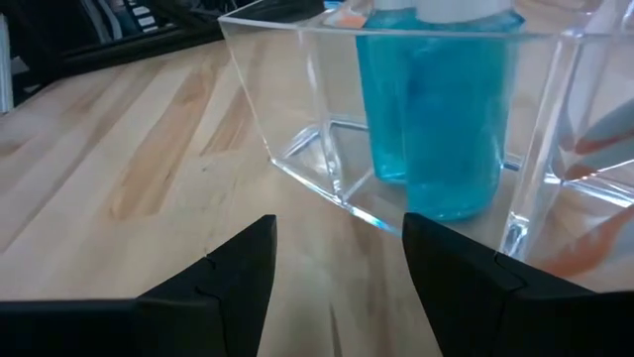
Seen from the wrist camera, the blue tube near 435,129 is offset from the fingertips by 30 millimetres right.
From the hand camera's perspective, the blue tube near 435,129 is offset from the gripper centerline by 33 millimetres up.
The z-distance from the camera to the blue tube near 435,129 is 109 millimetres.
